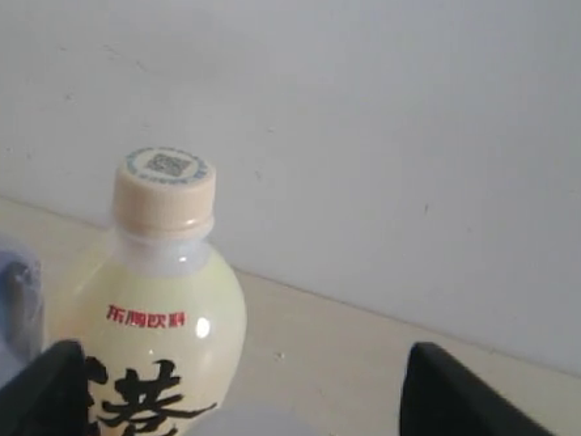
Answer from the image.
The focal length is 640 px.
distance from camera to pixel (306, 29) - 43.2 centimetres.
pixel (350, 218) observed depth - 48.6 centimetres.
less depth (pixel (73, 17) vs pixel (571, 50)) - Pixel (571, 50).
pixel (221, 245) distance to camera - 52.5 centimetres.
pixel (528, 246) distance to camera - 46.2 centimetres.
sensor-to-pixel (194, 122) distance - 48.1 centimetres.
